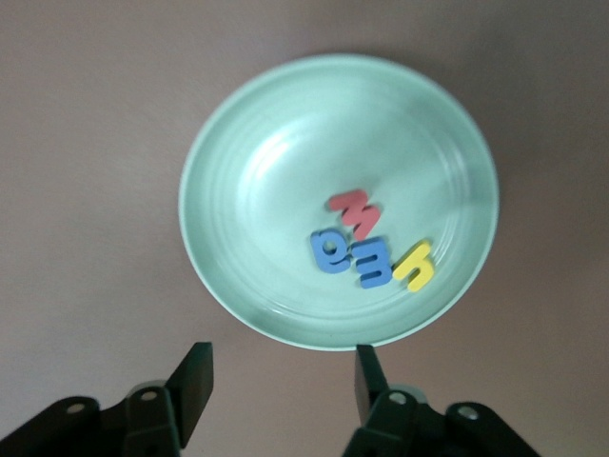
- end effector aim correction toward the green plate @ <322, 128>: right 2 cm, up 12 cm
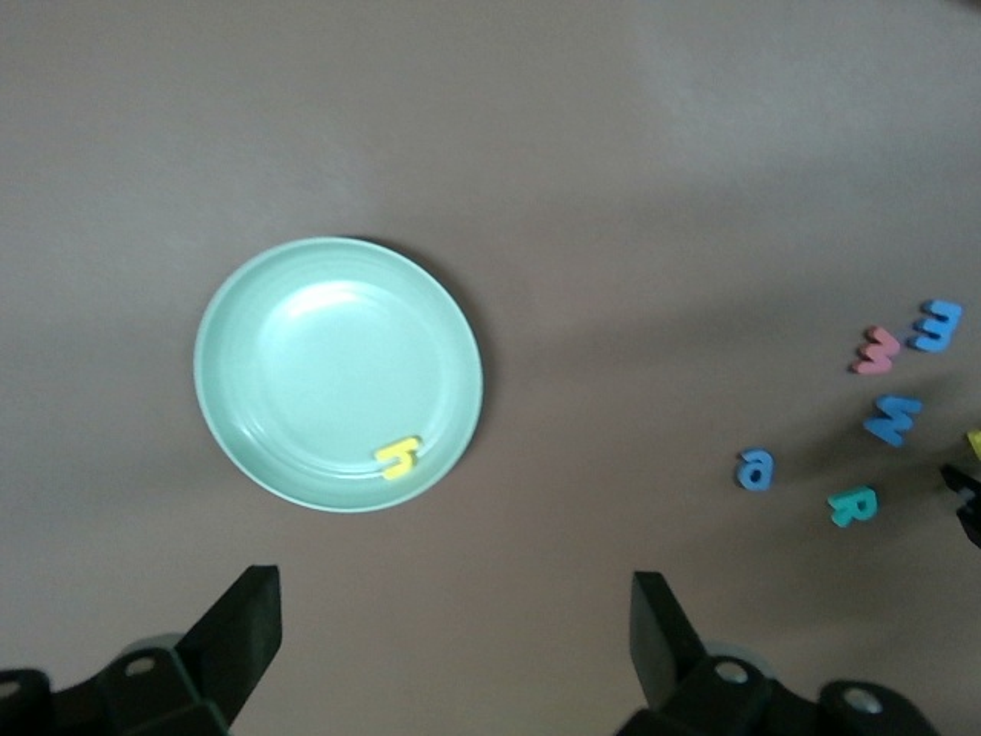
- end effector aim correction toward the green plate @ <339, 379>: left 10 cm, up 3 cm
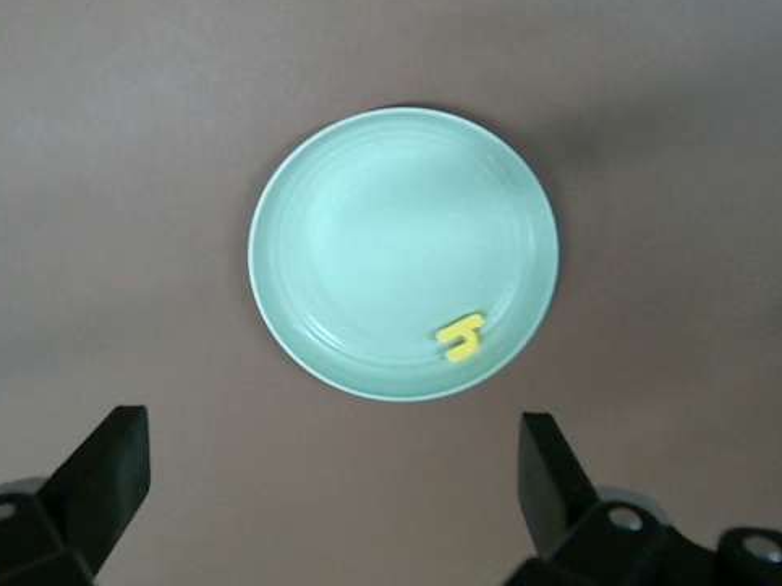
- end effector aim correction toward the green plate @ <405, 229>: right 3 cm, up 2 cm
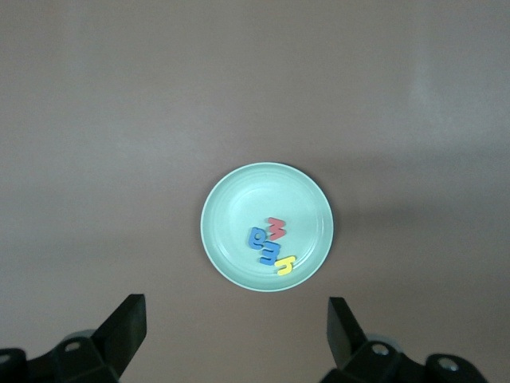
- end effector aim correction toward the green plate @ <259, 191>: right 1 cm, up 4 cm
